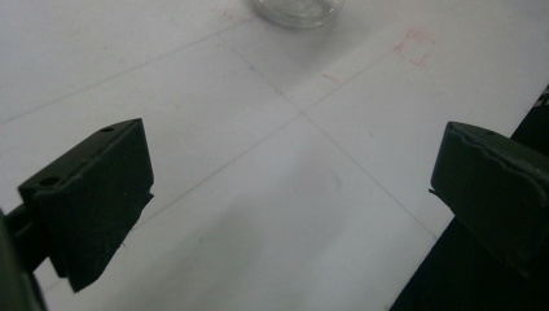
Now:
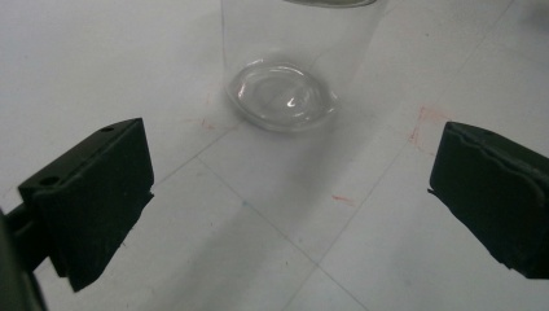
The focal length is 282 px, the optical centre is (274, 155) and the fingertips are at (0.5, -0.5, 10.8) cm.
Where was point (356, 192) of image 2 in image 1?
[342, 74]
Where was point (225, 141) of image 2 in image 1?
[241, 28]
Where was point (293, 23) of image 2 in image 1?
out of view
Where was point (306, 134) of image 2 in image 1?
[308, 30]
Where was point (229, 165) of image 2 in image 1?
[243, 43]
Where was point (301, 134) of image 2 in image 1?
[304, 30]
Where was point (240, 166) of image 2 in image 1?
[251, 45]
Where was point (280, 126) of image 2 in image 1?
[288, 22]
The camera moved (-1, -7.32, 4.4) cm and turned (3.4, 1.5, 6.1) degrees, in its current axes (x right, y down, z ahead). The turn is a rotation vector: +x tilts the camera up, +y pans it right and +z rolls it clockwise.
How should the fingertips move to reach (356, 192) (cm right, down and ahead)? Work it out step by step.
Same point in image 1: (342, 74)
Lens distortion: small
Corrected for the turn = (342, 74) rotated by (-3.4, -1.5, -6.1) degrees = (325, 86)
Parallax in y = 86 - 192 = -106 px
Pixels from centre = 86 - 155 = -69 px
Depth = (focal length * move down - pixels from centre * move ahead) / parallax = (282 * (-7.32) - (-69) * 4.4) / (-106) = (-2064.24 - (-303.6)) / (-106) = -1760.64 / (-106) = 16.6 cm
Right of the camera = (x - centre x) * depth / focal length = (356 - 274) * 16.6 / 282 = 4.8 cm
Down from the camera = (y - centre y) * depth / focal length = (192 - 155) * 16.6 / 282 = 2.2 cm
From the fingertips = (right, down, depth) - fingertips = (4.8, 2.2, 16.6) - (0.5, -0.5, 10.8) = (4.3, 2.7, 5.8) cm
Between the fingers? no
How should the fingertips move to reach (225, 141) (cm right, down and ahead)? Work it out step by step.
Same point in image 1: (241, 28)
Lens distortion: small
Corrected for the turn = (241, 28) rotated by (-3.4, -1.5, -6.1) degrees = (222, 52)
Parallax in y = 52 - 141 = -89 px
Pixels from centre = 52 - 155 = -103 px
Depth = (focal length * move down - pixels from centre * move ahead) / parallax = (282 * (-7.32) - (-103) * 4.4) / (-89) = (-2064.24 - (-453.2)) / (-89) = -1611.04 / (-89) = 18.1 cm
Right of the camera = (x - centre x) * depth / focal length = (225 - 274) * 18.1 / 282 = -3.1 cm
Down from the camera = (y - centre y) * depth / focal length = (141 - 155) * 18.1 / 282 = -0.9 cm
From the fingertips = (right, down, depth) - fingertips = (-3.1, -0.9, 18.1) - (0.5, -0.5, 10.8) = (-3.6, -0.4, 7.3) cm
Between the fingers? no
